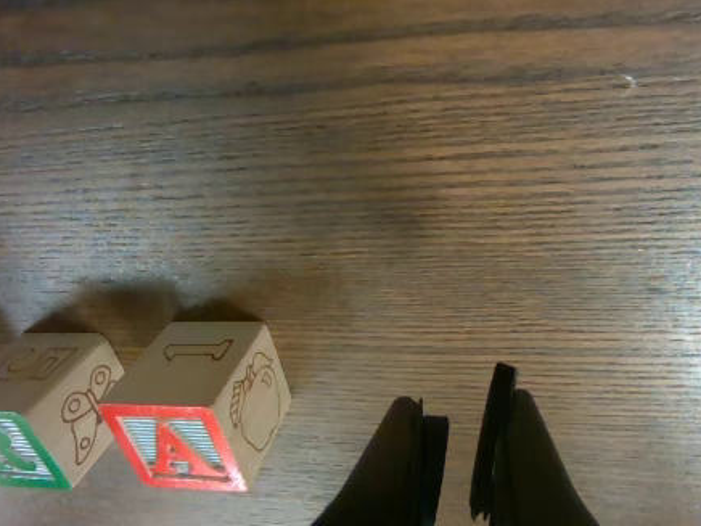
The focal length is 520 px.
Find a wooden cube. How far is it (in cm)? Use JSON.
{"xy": [195, 406], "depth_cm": 11.6}
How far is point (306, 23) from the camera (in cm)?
10.2
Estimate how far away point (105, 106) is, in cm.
11.7
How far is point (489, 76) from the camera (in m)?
0.102
